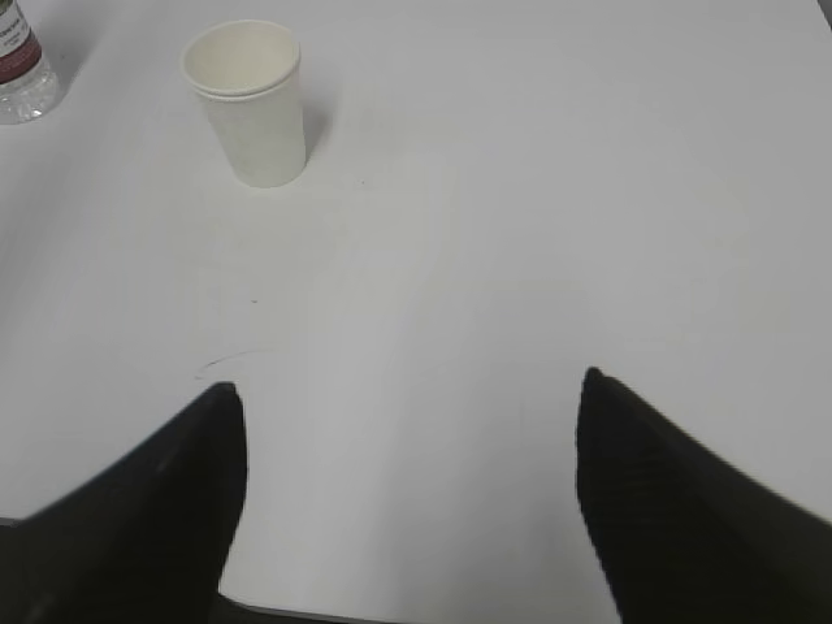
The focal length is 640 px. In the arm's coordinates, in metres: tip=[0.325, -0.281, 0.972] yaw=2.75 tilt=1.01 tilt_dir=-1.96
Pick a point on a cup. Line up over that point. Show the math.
Cup: pixel (247, 100)
Where the gripper would land: (409, 592)
Error right in the picture ≈ -0.093 m
Error up in the picture ≈ 0.254 m
Picture right, in the arm's axes = (cos(yaw), sin(yaw)) = (cos(2.75), sin(2.75)) = (-0.924, 0.382)
Picture up, in the arm's axes = (-sin(yaw), cos(yaw)) = (-0.382, -0.924)
Move = error right · picture right + error up · picture up = -0.093 · (-0.924, 0.382) + 0.254 · (-0.382, -0.924) = (-0.011, -0.270) m
Goal = tip + move = (0.325, -0.281) + (-0.011, -0.270) = (0.314, -0.551) m
Length of the move = √((-0.011)² + (-0.270)²) = 0.270 m
Lined up before moving (within 0.02 m)? 0.270 ≥ 0.02, so no
